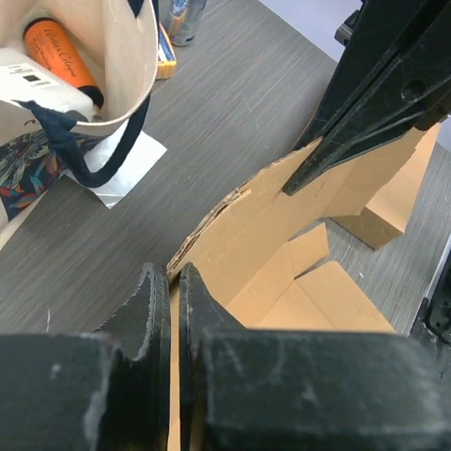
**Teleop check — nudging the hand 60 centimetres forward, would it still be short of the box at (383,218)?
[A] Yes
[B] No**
B

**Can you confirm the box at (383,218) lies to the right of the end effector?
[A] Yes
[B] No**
A

